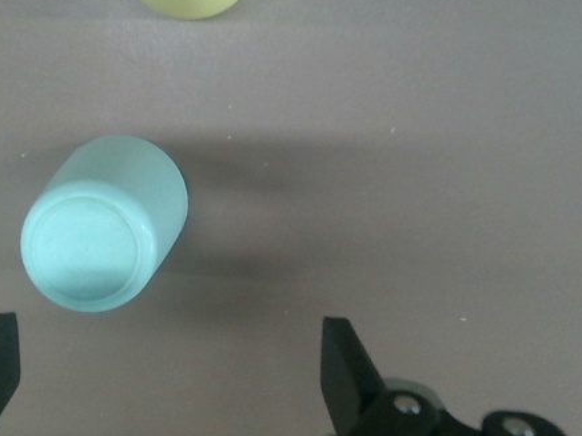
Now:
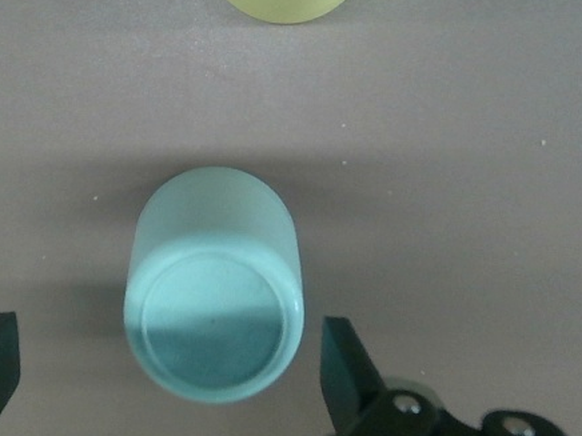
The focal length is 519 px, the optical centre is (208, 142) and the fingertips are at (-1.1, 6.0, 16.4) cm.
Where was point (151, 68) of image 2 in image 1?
[73, 50]
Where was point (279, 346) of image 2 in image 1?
[132, 276]
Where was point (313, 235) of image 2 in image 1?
[202, 198]
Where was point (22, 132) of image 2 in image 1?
out of view
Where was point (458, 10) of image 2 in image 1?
[329, 16]
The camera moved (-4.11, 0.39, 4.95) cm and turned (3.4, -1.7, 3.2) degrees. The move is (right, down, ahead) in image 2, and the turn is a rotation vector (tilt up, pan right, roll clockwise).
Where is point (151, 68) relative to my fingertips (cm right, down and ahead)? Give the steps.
In image 1: (73, 50)
Lens distortion: small
Without the rotation = (73, 50) rotated by (-3.4, 1.7, -3.2) degrees = (86, 89)
Shift in x = 86 - 151 = -65 px
Pixels from centre = 86 - 208 = -122 px
Depth = (focal length * move right - pixels from centre * move ahead) / shift = (519 * (-4.11) - (-122) * 4.95) / (-65) = (-2133.09 - (-603.9)) / (-65) = -1529.19 / (-65) = 23.5 cm
Right of the camera = (x - centre x) * depth / focal length = (151 - 208) * 23.5 / 519 = -2.6 cm
Down from the camera = (y - centre y) * depth / focal length = (68 - 142) * 23.5 / 519 = -3.4 cm
Offset = (right, down, depth) - fingertips = (-2.6, -3.4, 23.5) - (-1.1, 6.0, 16.4) = (-1.5, -9.4, 7.1) cm
If I closed now, would that point be between the fingertips? no
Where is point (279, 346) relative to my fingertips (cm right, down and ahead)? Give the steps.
In image 1: (132, 276)
Lens distortion: small
Without the rotation = (132, 276) rotated by (-3.4, 1.7, -3.2) degrees = (155, 313)
Shift in x = 155 - 279 = -124 px
Pixels from centre = 155 - 208 = -53 px
Depth = (focal length * move right - pixels from centre * move ahead) / shift = (519 * (-4.11) - (-53) * 4.95) / (-124) = (-2133.09 - (-262.35)) / (-124) = -1870.74 / (-124) = 15.1 cm
Right of the camera = (x - centre x) * depth / focal length = (279 - 208) * 15.1 / 519 = 2.1 cm
Down from the camera = (y - centre y) * depth / focal length = (346 - 142) * 15.1 / 519 = 5.9 cm
Offset = (right, down, depth) - fingertips = (2.1, 5.9, 15.1) - (-1.1, 6.0, 16.4) = (3.2, -0.1, -1.3) cm
If I closed now, would that point be between the fingertips? maybe
